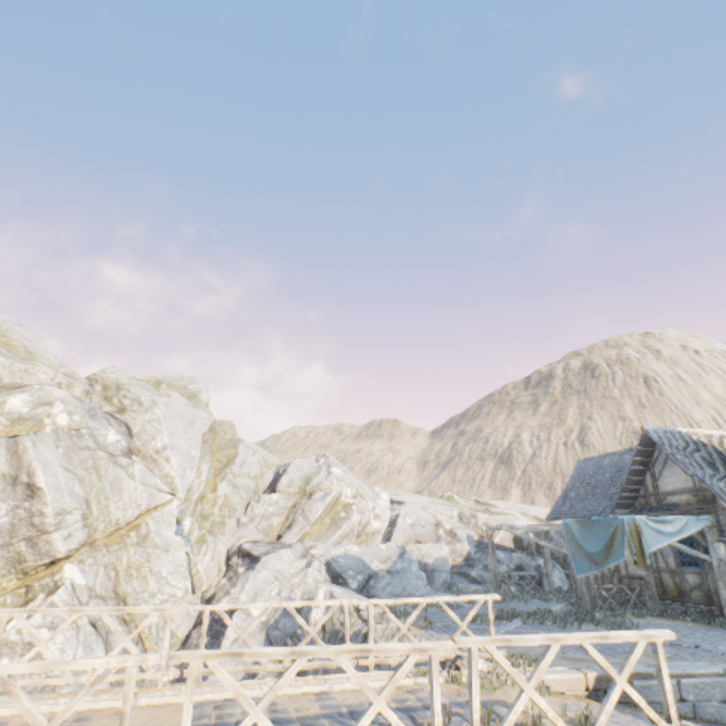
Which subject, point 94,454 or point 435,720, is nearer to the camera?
point 435,720

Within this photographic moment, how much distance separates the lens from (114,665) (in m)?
4.61

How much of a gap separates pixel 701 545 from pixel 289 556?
53.1 ft

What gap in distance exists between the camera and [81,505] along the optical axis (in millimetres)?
20112

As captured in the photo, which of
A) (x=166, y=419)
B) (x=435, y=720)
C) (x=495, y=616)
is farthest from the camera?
(x=166, y=419)

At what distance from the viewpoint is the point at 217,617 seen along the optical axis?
20262mm

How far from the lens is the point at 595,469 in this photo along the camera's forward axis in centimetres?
2419

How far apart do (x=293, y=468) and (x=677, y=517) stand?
19.8 meters

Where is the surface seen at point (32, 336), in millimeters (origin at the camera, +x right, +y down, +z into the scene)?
(-19343, -1540, 27952)

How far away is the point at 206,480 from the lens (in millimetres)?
25991

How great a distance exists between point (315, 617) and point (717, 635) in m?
12.0

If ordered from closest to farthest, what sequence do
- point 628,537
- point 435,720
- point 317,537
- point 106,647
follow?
point 435,720 → point 628,537 → point 106,647 → point 317,537

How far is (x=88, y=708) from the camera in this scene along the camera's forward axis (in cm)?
732

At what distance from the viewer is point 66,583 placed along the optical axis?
17972 mm

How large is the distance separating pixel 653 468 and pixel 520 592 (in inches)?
326

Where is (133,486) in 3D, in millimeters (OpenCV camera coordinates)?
(-10451, 5596, 22143)

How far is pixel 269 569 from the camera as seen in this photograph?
71.7 feet

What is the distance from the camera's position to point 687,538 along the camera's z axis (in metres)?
17.1

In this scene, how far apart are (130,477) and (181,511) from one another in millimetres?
2831

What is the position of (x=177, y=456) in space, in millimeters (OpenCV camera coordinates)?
(-9560, 4778, 24882)

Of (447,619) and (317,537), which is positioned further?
(317,537)

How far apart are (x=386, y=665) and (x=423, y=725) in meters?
4.73

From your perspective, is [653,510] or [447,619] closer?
[447,619]
